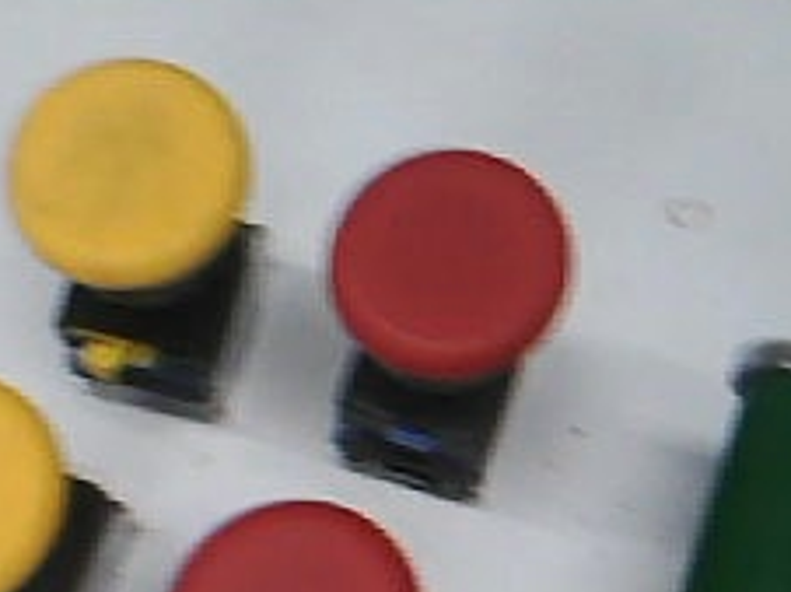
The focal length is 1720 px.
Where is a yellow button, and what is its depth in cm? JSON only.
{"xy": [131, 162], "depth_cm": 26.9}
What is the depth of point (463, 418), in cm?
29.8
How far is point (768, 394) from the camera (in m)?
0.270
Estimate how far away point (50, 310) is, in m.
0.337
